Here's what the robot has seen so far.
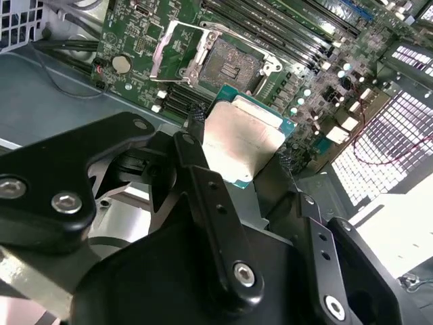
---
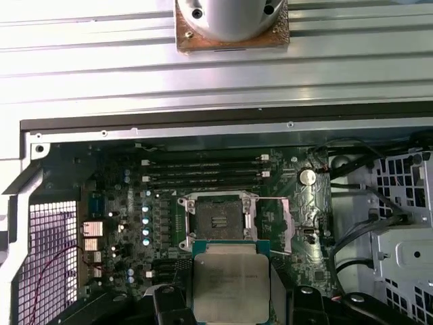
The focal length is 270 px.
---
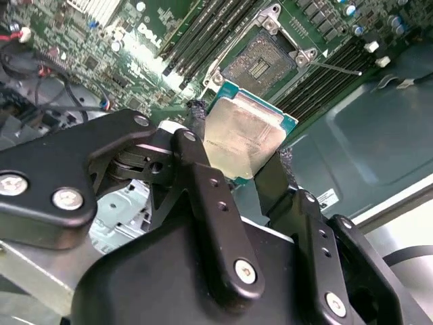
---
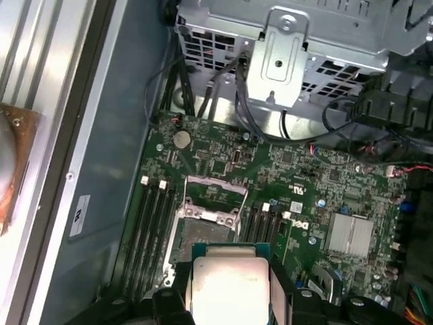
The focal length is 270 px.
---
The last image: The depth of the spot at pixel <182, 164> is 31.0 cm.
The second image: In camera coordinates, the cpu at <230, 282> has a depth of 15.2 cm.
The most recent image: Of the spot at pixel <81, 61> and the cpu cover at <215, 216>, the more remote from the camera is the cpu cover at <215, 216>.
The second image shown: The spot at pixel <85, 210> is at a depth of 32.3 cm.
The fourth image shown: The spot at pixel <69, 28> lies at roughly 34.3 cm from the camera.
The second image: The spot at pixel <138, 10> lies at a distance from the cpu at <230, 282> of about 39.2 cm.
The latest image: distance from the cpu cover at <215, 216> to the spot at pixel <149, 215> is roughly 7.5 cm
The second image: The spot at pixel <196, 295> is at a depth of 15.2 cm.
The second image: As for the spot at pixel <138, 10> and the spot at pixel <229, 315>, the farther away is the spot at pixel <138, 10>.
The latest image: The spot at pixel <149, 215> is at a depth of 30.4 cm.
